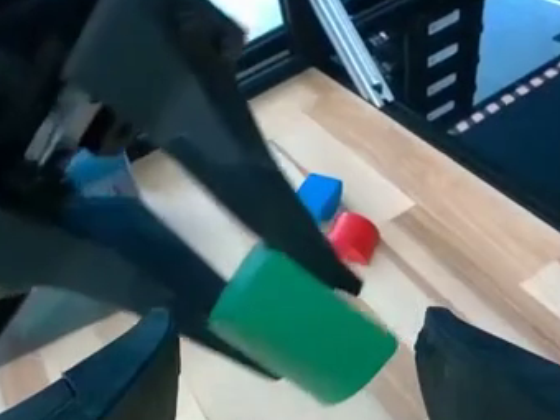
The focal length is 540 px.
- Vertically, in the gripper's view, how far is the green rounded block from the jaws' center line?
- Up by 0.5 cm
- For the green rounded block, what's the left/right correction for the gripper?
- Left by 0.3 cm
